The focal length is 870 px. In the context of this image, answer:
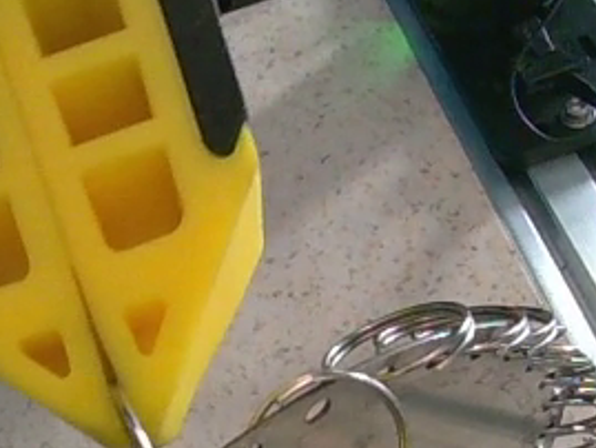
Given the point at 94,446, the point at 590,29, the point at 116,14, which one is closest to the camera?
the point at 116,14

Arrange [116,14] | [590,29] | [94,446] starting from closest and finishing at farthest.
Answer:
[116,14] → [94,446] → [590,29]

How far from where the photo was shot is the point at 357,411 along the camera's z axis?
13.5 cm

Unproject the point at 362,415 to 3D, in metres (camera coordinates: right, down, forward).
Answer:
(0.009, 0.030, 0.136)

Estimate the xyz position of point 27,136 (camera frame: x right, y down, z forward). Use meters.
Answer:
(-0.031, -0.010, 0.096)

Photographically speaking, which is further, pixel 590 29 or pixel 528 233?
pixel 590 29

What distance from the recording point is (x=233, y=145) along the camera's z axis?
0.324ft

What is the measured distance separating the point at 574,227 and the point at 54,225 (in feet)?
1.012

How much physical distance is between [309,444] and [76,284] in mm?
52

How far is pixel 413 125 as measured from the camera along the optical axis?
0.422m

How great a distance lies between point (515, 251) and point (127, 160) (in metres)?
0.295

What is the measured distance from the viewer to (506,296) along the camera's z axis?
361mm

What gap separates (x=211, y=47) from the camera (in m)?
0.099

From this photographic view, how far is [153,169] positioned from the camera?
100 millimetres

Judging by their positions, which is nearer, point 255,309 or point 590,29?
point 255,309

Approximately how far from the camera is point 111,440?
0.321ft

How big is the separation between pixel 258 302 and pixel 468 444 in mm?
233

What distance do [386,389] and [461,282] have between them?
0.240 m

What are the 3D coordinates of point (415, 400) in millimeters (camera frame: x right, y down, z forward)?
(18, 28, 141)

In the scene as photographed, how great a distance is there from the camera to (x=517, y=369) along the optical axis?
0.486ft

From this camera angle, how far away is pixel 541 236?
0.374 m

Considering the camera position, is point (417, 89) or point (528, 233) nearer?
point (528, 233)

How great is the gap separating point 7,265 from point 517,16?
1.172ft
